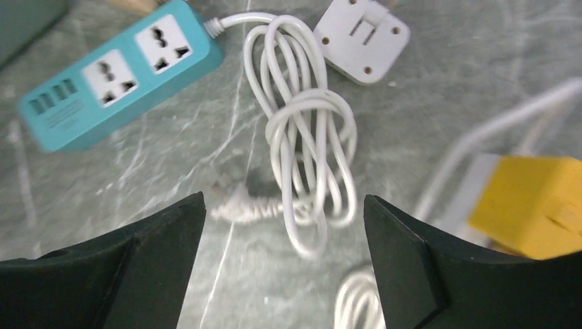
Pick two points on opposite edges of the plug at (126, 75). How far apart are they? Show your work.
Physical size ≈ 16.0 cm
Edge pixels: (32, 134), (204, 28)
Size in pixels = √((204 - 32)² + (134 - 28)²) = 202 px
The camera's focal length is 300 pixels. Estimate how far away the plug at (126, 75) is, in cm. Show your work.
Depth = focal length · physical size / size in pixels = 300 · 16.0 / 202 = 23.8 cm
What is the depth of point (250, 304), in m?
0.270
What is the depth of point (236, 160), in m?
0.258
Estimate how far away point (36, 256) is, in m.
0.276
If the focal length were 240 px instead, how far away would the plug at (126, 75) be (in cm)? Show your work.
Depth = focal length · physical size / size in pixels = 240 · 16.0 / 202 = 19.0 cm
